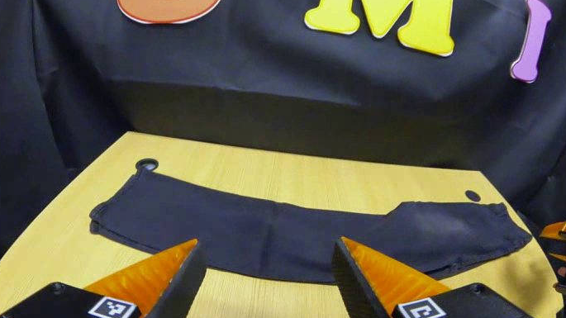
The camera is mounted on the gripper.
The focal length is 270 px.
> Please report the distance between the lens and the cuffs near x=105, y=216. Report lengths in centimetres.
~40.0 centimetres
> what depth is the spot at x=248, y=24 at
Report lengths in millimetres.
~493 millimetres
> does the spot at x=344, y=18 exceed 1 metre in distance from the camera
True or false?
false
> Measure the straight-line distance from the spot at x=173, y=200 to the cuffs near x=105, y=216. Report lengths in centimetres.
~14.7 centimetres
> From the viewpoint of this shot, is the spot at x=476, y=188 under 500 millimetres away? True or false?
false
